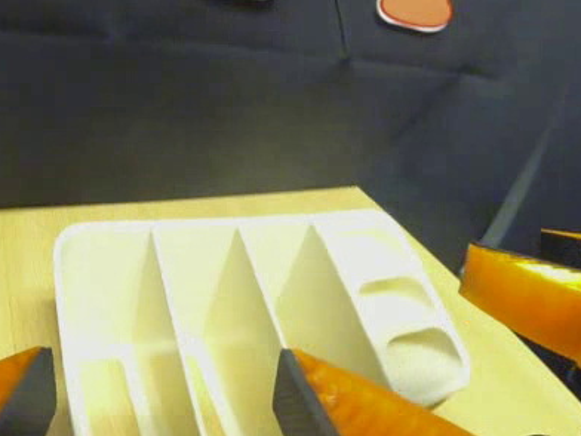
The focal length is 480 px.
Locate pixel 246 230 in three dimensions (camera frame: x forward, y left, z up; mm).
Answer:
(431, 39, -13)

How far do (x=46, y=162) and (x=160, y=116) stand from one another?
6.72 inches

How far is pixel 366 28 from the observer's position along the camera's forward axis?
61.0 centimetres

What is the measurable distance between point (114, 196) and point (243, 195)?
227mm

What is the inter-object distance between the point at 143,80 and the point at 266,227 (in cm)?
26.3

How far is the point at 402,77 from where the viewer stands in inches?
27.47

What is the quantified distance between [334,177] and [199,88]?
0.363 m

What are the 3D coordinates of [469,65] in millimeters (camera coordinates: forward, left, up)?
(741, -322, 276)

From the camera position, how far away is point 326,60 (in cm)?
63.0

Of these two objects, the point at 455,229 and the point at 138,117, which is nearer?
the point at 138,117

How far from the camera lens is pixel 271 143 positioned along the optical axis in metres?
0.726

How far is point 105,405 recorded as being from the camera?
0.407 meters

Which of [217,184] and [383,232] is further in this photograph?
[217,184]

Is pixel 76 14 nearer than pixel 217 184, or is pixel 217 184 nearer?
pixel 76 14

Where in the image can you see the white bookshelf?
[236, 329]

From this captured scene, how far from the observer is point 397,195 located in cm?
95.7

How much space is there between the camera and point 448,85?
0.758 metres

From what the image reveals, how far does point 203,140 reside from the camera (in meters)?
0.657
